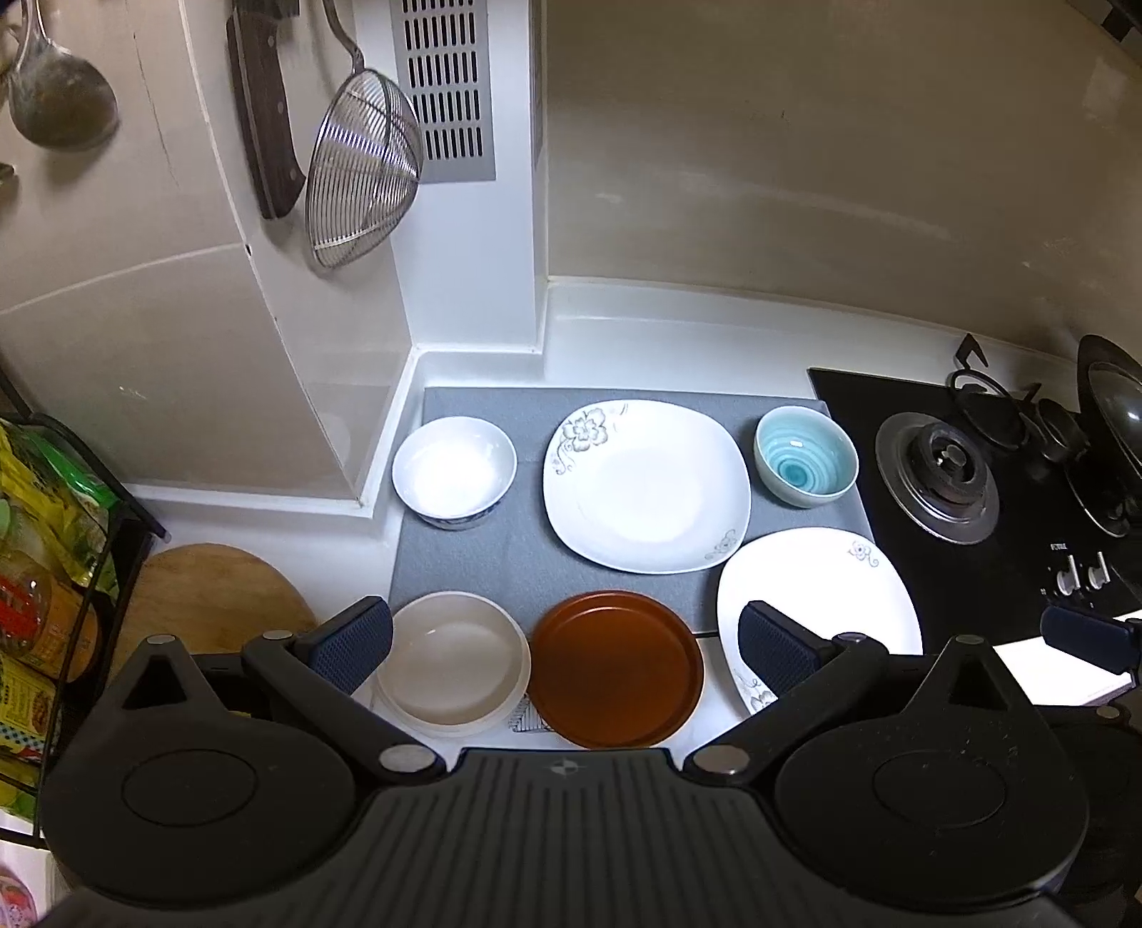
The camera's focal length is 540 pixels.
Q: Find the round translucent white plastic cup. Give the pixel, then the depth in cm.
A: No round translucent white plastic cup in this image
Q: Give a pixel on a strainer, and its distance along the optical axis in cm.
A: x=361, y=172, 29.2 cm
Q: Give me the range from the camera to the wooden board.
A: 44.5 cm
